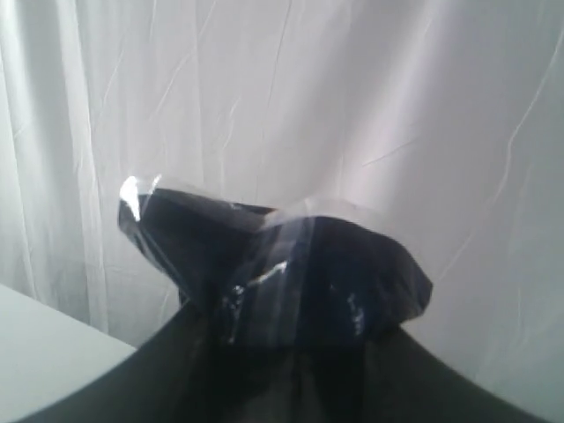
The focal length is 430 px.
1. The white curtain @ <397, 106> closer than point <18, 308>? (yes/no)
Yes
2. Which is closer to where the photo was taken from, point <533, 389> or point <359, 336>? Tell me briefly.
It's point <359, 336>.
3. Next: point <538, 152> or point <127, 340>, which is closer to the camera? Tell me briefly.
Point <538, 152> is nearer.
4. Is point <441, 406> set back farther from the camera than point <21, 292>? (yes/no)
No
